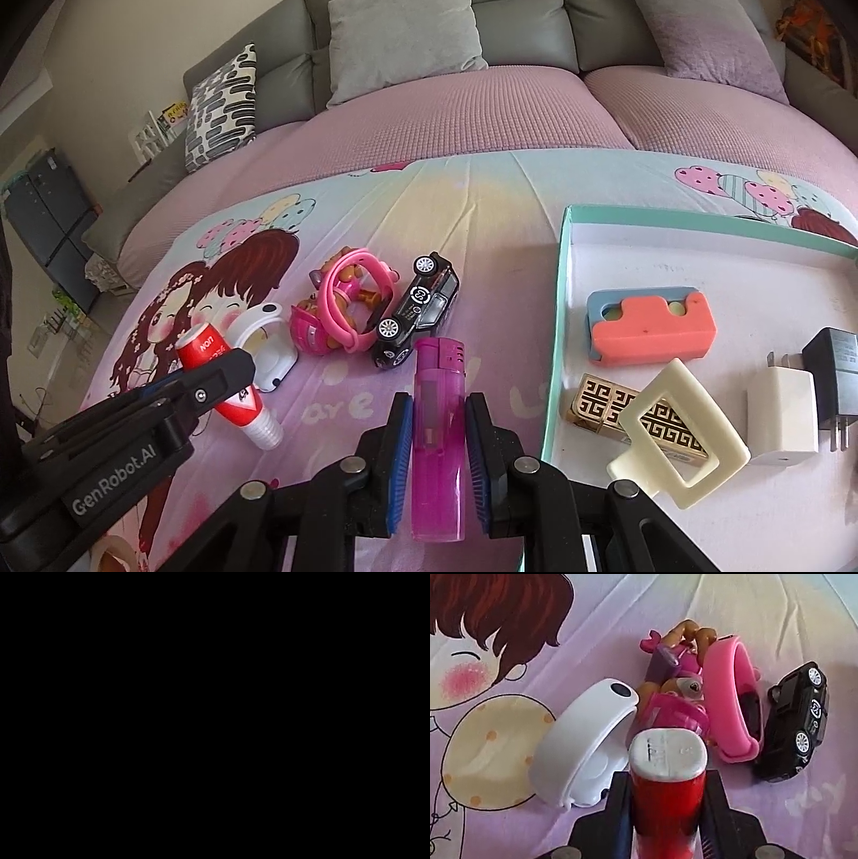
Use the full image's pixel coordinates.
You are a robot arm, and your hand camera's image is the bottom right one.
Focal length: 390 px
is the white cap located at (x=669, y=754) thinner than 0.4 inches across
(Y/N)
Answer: N
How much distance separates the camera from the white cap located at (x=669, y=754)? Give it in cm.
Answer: 9.9 centimetres
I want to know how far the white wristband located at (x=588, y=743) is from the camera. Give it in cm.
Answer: 14.8 centimetres
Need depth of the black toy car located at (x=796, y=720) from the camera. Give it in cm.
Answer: 18.7 centimetres
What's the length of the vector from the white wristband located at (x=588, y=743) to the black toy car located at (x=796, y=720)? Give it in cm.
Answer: 10.4 centimetres
